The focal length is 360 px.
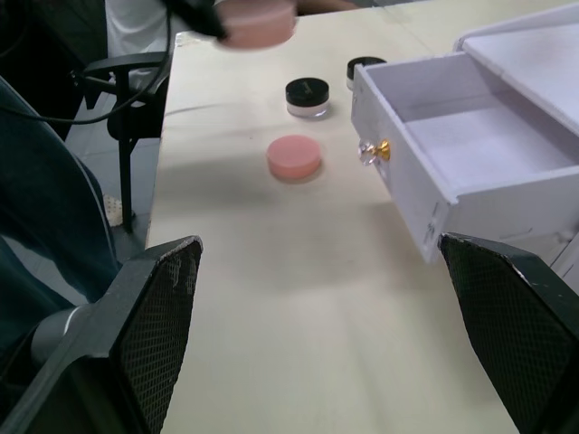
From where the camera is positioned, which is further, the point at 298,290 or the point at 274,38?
the point at 298,290

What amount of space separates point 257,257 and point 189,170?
0.142 metres

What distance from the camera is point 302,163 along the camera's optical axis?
342mm

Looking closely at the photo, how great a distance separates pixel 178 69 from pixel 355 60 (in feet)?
0.883

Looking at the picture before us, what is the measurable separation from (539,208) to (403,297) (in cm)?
10.6

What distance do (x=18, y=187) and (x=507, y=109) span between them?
77.9 centimetres

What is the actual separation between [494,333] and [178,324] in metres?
0.070

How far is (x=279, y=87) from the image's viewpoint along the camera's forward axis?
1.567ft

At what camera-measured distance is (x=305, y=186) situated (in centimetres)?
34.0

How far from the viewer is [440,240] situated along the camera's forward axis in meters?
0.102

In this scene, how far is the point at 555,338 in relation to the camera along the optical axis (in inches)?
2.40

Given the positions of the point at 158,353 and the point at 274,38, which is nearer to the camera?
the point at 158,353

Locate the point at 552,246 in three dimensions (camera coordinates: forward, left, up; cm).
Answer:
(21.2, -15.8, -1.8)

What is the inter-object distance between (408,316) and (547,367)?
18.7 centimetres

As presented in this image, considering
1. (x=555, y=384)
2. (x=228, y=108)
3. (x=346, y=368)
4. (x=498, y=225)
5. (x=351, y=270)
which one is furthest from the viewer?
(x=228, y=108)

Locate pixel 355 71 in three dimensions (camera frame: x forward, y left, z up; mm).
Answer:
(254, -47, 104)

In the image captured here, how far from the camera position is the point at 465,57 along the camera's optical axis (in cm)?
25.8

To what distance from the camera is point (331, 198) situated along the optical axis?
0.326 m

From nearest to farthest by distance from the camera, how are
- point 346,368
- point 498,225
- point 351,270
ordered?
point 498,225 → point 346,368 → point 351,270

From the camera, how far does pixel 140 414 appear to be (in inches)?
2.45

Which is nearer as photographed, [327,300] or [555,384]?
[555,384]

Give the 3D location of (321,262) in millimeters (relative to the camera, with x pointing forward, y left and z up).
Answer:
(277, -24, -36)

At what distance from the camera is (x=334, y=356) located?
0.744ft
